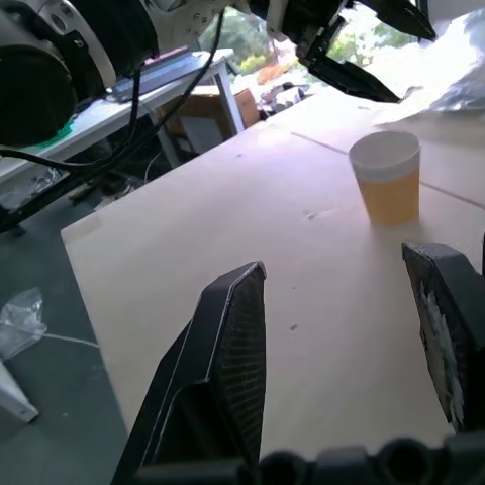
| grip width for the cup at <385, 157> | 2.4 inches |
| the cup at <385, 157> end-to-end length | 3.8 inches |
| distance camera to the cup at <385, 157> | 16.1 inches |
